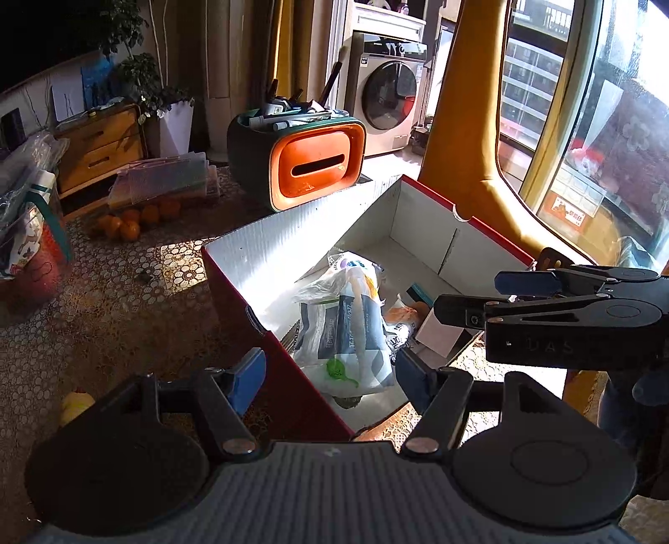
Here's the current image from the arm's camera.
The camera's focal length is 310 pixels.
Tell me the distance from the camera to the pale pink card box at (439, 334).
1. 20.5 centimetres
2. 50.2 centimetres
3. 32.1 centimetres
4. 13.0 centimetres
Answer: 3.
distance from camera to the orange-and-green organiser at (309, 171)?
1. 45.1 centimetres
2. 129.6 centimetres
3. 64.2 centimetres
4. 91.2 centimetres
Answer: 1.
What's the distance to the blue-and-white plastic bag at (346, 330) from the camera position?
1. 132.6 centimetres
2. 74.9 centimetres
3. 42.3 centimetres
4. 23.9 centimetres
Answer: 4.
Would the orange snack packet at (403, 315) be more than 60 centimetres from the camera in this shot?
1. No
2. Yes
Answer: 1.
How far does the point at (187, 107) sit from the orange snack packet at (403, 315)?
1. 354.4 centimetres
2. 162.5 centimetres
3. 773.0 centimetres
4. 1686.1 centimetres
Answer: 2.
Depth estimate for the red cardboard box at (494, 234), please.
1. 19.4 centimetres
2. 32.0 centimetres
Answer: 2.
